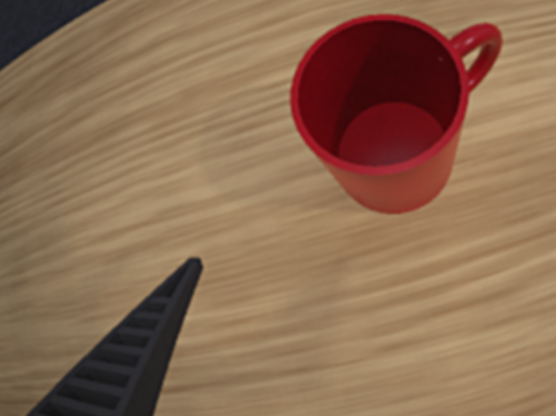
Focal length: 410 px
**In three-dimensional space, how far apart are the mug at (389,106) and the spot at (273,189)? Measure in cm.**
about 8 cm

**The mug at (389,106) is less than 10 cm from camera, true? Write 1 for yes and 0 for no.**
0

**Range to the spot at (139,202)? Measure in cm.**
about 27 cm

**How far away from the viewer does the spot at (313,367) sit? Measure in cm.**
about 21 cm

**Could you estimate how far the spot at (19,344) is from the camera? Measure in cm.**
about 29 cm

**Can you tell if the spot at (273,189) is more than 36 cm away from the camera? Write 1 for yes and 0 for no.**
0

